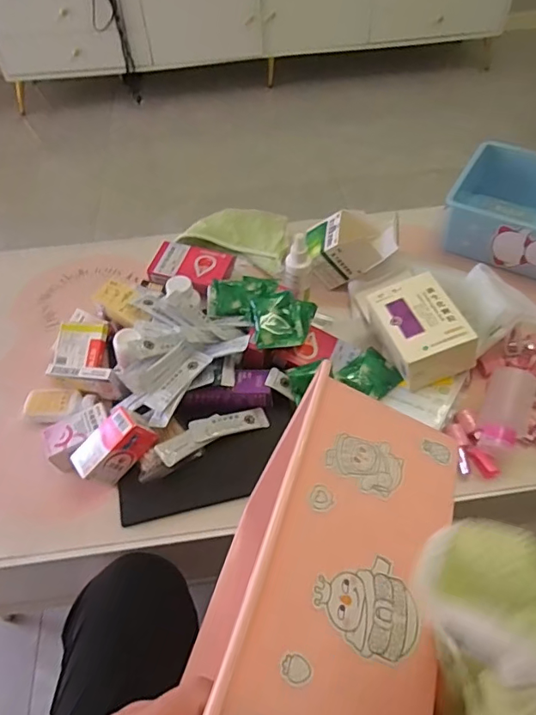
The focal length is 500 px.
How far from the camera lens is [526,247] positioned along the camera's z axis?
85.4cm

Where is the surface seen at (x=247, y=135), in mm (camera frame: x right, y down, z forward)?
(-79, -872, 1964)

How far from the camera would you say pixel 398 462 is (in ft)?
1.033

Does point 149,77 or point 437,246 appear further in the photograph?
point 149,77

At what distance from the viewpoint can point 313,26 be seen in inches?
79.86

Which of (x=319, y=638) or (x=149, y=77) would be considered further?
(x=149, y=77)

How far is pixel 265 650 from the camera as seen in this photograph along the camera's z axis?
0.236 meters

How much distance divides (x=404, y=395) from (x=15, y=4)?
2.018m

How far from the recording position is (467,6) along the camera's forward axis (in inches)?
78.44

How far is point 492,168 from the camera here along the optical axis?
98.6 centimetres

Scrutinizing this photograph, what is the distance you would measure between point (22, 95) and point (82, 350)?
74.02 inches

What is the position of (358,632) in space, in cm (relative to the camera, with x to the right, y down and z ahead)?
(4.6, 14.0, 25.3)

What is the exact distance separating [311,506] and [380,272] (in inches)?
24.81

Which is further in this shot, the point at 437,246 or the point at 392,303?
the point at 437,246

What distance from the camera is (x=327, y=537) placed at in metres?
0.277

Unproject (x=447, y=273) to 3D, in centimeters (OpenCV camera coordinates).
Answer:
(28.5, -13.3, 79.6)

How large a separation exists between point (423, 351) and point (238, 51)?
73.62 inches

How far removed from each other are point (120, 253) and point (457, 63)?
203.4cm

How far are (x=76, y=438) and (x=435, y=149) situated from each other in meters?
1.692

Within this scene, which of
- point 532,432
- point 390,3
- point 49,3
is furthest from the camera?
point 390,3

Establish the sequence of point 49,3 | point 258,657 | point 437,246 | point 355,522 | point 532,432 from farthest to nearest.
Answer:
1. point 49,3
2. point 437,246
3. point 532,432
4. point 355,522
5. point 258,657

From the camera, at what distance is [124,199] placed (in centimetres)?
170.5

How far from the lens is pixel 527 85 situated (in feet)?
7.846
